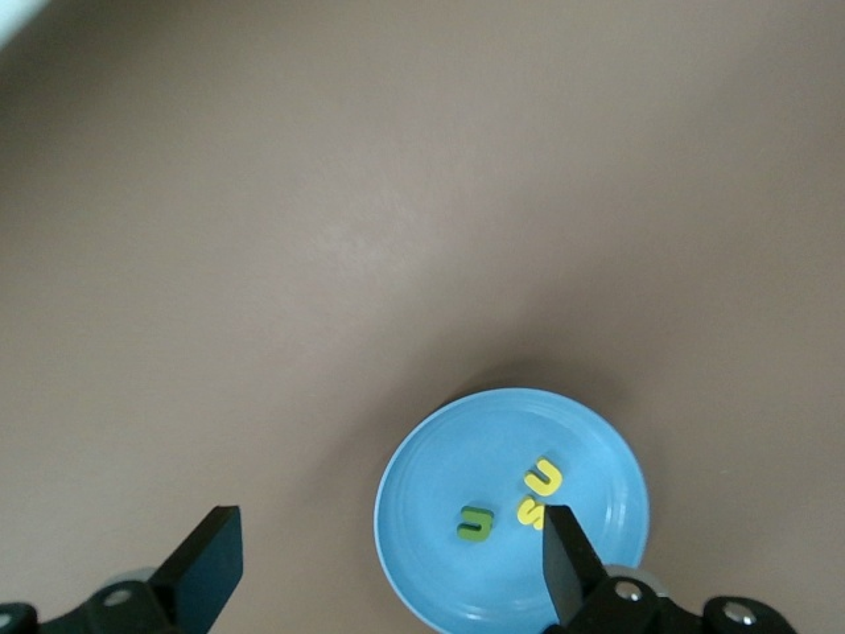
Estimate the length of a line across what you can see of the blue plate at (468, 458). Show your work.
Real size ≈ 19.6 cm
Opposite edges: (393, 586), (615, 433)
Size in the image = sqrt((615 - 393)^2 + (586 - 433)^2) = 270 px
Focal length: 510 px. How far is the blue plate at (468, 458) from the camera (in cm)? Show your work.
Distance = focal length * real size / size in the image = 510 * 19.6 / 270 = 37.0 cm
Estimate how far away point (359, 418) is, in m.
0.381
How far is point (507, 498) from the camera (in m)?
0.387
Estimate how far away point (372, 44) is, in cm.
35.4
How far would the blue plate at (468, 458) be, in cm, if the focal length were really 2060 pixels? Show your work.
Distance = focal length * real size / size in the image = 2060 * 19.6 / 270 = 149.5 cm
